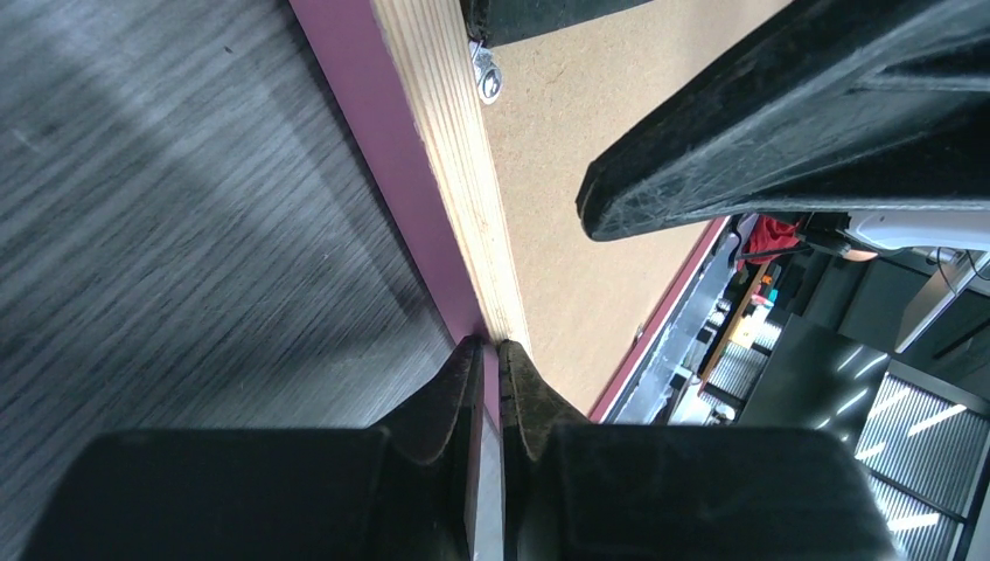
Which way is the pink strip at <620, 373> from the fingertips, left or right, and how far? [centimetres]
10.5 cm right.

30 cm forward along the gripper axis — would that still leave it short of the pink strip at <620, 373>?
No.

